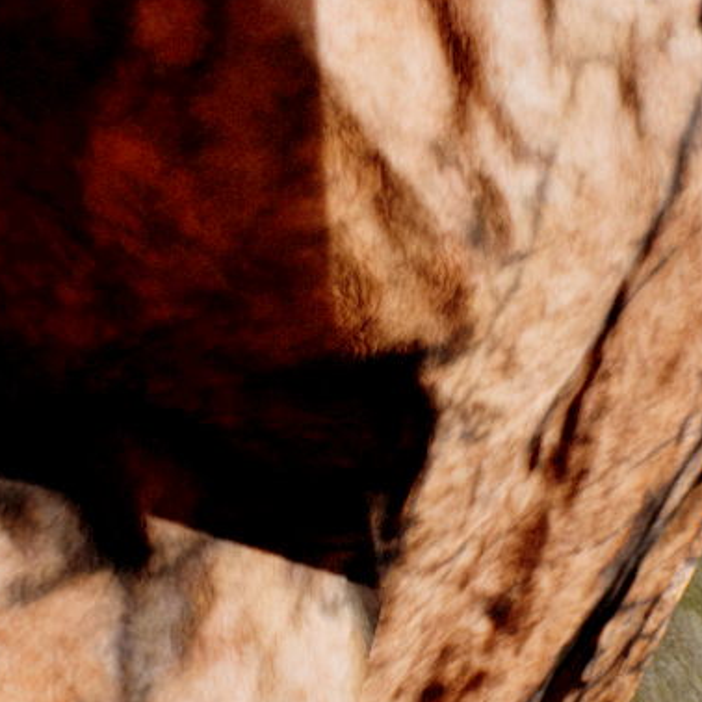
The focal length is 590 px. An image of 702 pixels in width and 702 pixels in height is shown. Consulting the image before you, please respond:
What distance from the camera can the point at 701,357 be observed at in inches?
183

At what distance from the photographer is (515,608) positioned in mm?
4972

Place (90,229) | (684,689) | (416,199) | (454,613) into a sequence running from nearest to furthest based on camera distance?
(90,229), (416,199), (454,613), (684,689)

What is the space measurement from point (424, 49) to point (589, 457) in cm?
338

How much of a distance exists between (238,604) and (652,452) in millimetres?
3933

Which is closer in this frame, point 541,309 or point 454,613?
point 541,309

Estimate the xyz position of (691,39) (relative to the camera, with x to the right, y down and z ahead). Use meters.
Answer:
(1.76, -1.62, 3.14)

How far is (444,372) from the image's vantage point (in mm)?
2477

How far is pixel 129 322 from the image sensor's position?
201cm

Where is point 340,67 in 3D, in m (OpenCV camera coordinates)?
(-0.03, -0.83, 1.74)

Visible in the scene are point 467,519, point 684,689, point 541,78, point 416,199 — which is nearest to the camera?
point 416,199

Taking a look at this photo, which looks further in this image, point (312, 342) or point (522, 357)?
point (522, 357)

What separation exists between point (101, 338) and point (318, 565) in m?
1.47

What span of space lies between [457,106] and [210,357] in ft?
4.04

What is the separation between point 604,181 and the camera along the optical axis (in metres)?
2.80

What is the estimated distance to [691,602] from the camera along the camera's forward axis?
11.6 meters

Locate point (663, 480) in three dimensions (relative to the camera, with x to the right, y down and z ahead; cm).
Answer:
(282, 117, 547)

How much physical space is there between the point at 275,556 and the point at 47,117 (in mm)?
1937

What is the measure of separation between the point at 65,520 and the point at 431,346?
150 cm

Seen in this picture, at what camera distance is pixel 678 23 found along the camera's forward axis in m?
3.02

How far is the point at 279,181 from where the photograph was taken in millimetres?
1771

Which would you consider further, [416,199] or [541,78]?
[541,78]

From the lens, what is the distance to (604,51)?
2631 millimetres
